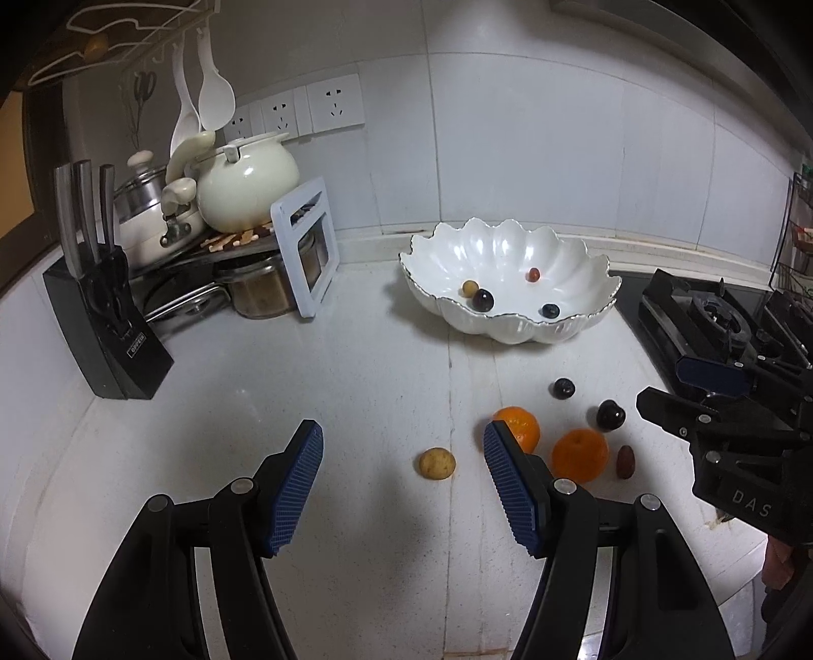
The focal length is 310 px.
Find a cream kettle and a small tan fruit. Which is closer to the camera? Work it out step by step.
Cream kettle: pixel (249, 178), depth ~ 32.5 cm
Small tan fruit: pixel (437, 463), depth ~ 22.2 cm
Compare the depths: 22.2 < 32.5
Answer: small tan fruit
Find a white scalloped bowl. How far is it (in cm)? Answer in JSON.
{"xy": [501, 249], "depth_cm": 46.9}
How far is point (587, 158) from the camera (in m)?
0.389
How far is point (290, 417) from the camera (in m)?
0.295
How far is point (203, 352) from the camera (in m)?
0.394
